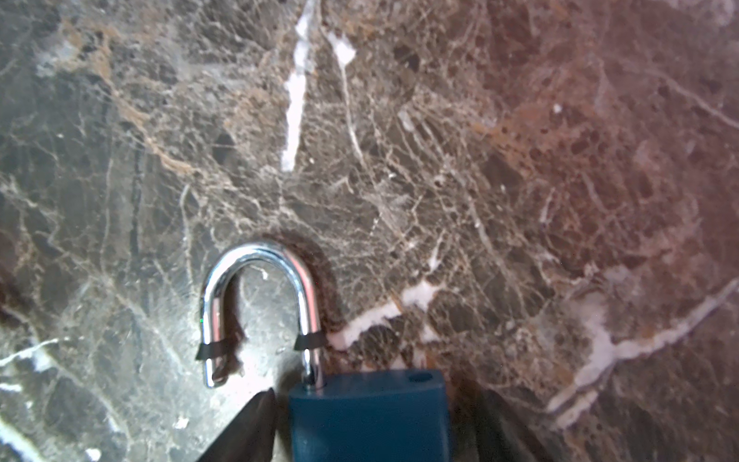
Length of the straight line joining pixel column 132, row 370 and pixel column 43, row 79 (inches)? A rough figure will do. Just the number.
4

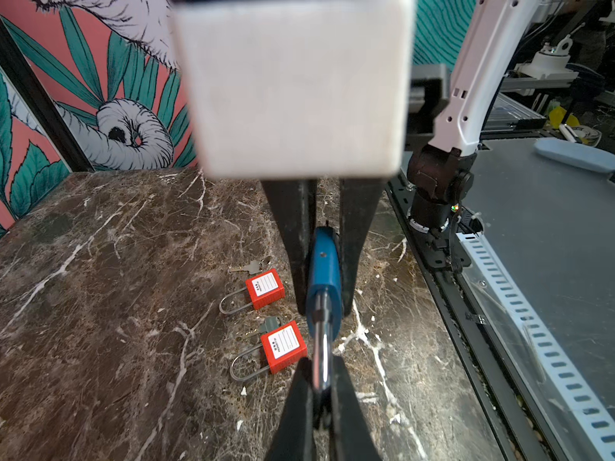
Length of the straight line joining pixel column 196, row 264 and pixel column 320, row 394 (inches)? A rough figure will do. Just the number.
15

